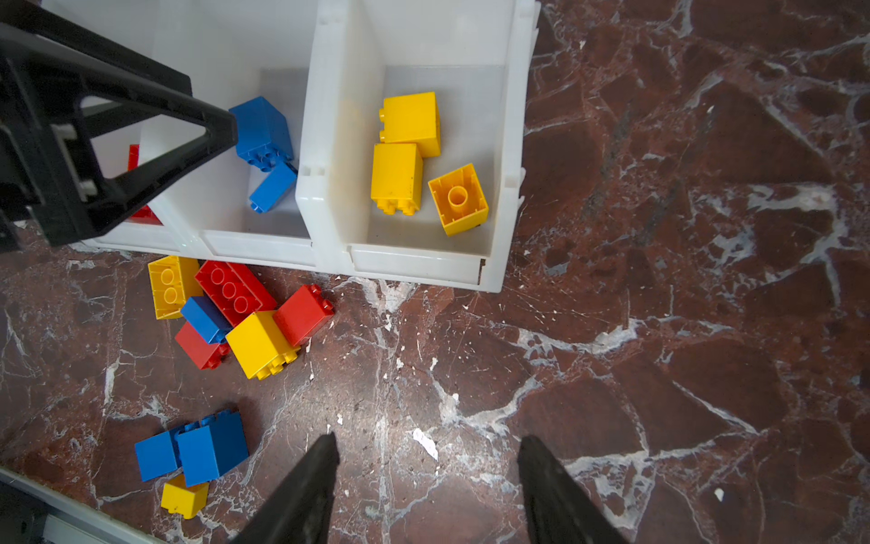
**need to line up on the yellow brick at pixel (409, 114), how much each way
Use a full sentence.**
Centering the claw on the yellow brick at pixel (409, 114) means moving it 0.8 cm to the left and 8.4 cm up.

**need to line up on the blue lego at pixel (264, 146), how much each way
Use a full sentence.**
Centering the claw on the blue lego at pixel (264, 146) means moving it 12.4 cm to the left and 6.2 cm up.

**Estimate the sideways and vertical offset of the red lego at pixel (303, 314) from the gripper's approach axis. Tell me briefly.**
Go 9.6 cm to the left and 5.3 cm down.

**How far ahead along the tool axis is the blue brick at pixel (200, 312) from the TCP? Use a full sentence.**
The forward offset of the blue brick at pixel (200, 312) from the gripper's fingertips along the tool axis is 15.0 cm.

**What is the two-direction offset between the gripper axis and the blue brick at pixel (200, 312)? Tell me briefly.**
Go 17.9 cm to the left and 5.1 cm down.

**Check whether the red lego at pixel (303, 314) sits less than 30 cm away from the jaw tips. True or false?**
True.

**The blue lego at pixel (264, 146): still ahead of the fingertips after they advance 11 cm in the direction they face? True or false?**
True.

